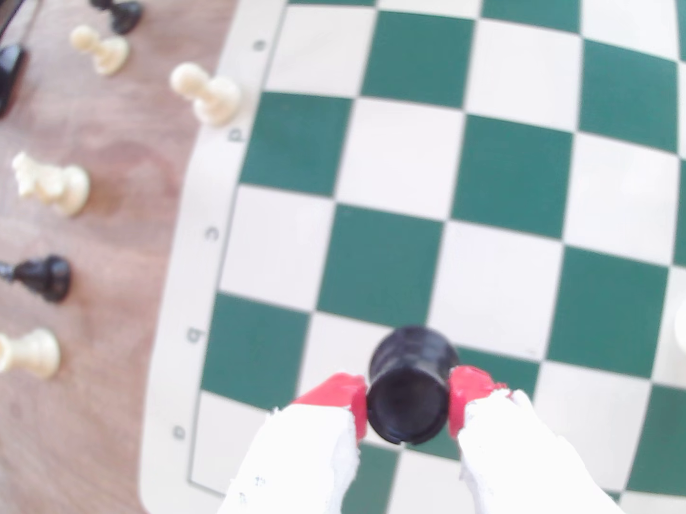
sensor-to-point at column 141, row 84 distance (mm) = 222
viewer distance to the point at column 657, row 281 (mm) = 160
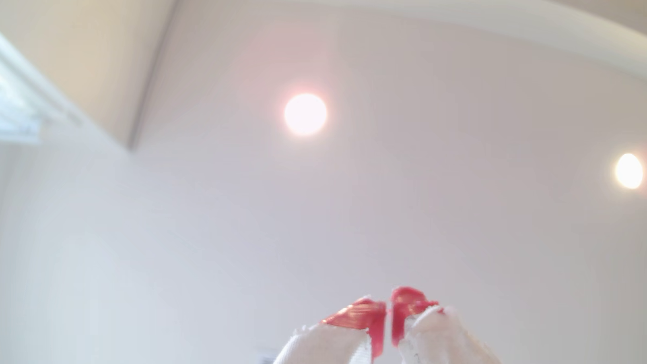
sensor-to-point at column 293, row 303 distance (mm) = 974
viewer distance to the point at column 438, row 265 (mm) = 976
